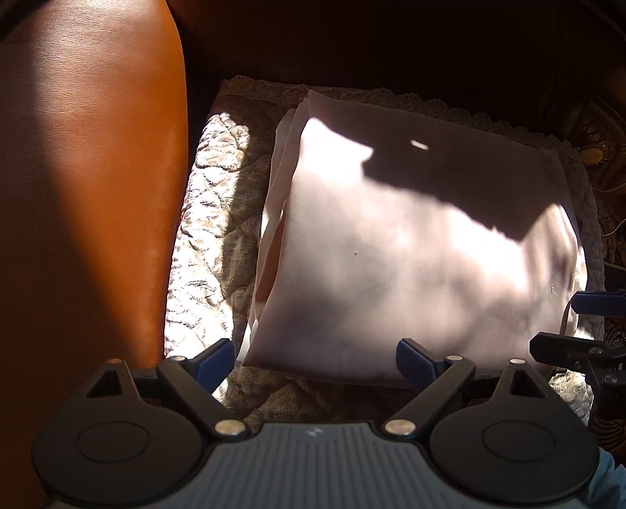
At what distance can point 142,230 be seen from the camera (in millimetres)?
216

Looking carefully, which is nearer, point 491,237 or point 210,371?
point 210,371

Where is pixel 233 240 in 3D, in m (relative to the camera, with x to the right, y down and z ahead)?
(-0.073, -0.025, 0.250)

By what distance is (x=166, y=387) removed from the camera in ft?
0.253

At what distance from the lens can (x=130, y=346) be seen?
20.2 centimetres

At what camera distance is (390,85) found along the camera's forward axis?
0.840 feet

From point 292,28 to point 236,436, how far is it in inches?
12.72

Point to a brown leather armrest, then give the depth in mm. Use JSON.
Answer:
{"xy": [86, 176], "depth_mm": 157}

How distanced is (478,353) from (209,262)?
230mm

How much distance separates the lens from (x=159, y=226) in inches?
9.36

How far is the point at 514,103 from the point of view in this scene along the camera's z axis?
238mm

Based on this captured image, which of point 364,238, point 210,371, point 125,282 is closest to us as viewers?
point 210,371

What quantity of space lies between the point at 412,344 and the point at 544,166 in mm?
208

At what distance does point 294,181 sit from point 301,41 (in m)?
0.194

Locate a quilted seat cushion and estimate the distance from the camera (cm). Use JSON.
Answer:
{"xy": [211, 219], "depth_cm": 24.8}

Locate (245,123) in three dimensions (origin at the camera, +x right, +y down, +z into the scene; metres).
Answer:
(-0.071, -0.145, 0.261)

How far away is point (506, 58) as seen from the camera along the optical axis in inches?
7.90

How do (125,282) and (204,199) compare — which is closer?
(125,282)

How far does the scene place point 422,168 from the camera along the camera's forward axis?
176mm
